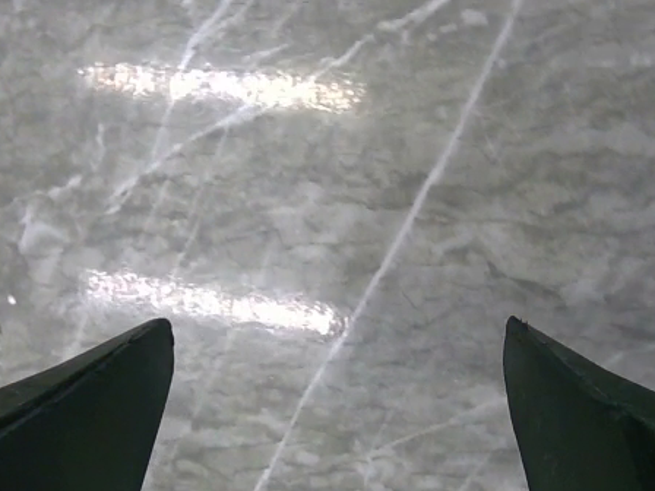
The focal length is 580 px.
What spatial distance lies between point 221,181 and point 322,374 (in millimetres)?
89

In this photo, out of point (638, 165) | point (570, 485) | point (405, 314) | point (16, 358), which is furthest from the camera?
point (16, 358)

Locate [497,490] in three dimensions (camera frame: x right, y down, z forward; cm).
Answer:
(6.9, 10.0, 22.7)

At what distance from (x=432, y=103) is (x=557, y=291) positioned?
84 mm

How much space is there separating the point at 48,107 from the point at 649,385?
0.867ft

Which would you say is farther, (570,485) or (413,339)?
(413,339)

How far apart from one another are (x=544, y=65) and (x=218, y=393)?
7.26 inches

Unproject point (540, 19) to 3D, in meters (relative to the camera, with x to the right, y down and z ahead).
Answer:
(0.074, -0.078, 0.197)

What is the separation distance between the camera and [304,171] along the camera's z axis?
0.225 m

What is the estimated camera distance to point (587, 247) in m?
0.205

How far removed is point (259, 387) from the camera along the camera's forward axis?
0.245 metres

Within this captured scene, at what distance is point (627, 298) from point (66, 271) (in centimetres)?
23.1

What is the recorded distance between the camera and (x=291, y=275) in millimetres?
233

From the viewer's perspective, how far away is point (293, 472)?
9.75 inches

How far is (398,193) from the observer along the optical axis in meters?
0.218

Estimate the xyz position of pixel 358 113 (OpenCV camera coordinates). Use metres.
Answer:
(0.012, -0.049, 0.217)

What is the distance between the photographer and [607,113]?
0.197m

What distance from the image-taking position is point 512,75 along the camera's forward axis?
202mm

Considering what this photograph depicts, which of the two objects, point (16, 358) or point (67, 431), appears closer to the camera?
point (67, 431)

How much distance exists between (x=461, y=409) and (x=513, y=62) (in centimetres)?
13.3

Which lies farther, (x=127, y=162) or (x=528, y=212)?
(x=127, y=162)

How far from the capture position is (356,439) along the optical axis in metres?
0.238

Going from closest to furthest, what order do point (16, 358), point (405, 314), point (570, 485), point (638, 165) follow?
point (570, 485), point (638, 165), point (405, 314), point (16, 358)
